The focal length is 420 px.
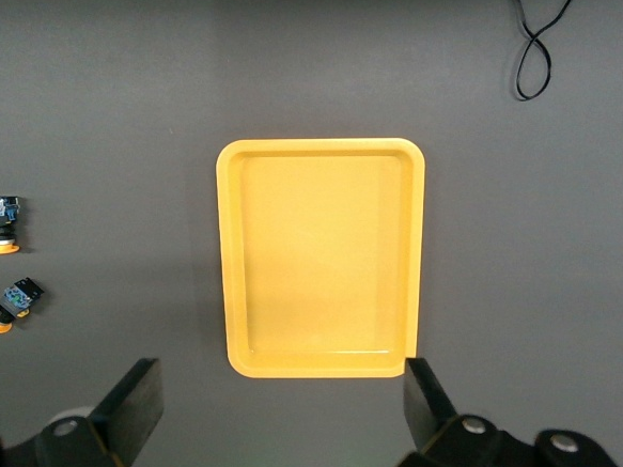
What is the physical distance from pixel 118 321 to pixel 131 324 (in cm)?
2.1

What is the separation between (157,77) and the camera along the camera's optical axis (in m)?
0.527

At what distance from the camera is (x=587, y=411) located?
2.077ft

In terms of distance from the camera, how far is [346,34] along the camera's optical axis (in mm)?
514

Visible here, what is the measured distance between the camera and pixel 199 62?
523 millimetres

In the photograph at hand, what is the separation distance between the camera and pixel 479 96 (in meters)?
0.530

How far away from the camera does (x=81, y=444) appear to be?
10.1 cm

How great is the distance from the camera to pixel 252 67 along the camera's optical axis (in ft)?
1.719

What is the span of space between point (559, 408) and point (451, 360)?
186 mm

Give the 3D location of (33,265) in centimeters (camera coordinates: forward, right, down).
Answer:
(58.8, -40.4, 4.7)

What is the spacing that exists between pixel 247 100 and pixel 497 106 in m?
0.323

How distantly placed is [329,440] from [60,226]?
515 millimetres

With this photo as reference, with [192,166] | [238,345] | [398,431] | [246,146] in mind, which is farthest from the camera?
[398,431]

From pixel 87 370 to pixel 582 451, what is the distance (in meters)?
0.686

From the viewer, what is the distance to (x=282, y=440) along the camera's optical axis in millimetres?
649

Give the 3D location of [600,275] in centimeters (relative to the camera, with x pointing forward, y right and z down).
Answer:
(58.3, 40.4, 5.8)

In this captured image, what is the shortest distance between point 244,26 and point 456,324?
0.499 m

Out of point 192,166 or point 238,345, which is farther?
point 238,345

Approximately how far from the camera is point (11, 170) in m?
0.556

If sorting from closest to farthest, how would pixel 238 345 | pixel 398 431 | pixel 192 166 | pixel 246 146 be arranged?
pixel 246 146 < pixel 192 166 < pixel 238 345 < pixel 398 431

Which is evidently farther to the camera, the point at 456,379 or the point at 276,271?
the point at 456,379

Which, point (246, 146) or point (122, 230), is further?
point (122, 230)

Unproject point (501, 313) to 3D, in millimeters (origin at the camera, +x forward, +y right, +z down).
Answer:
(598, 272, 115)
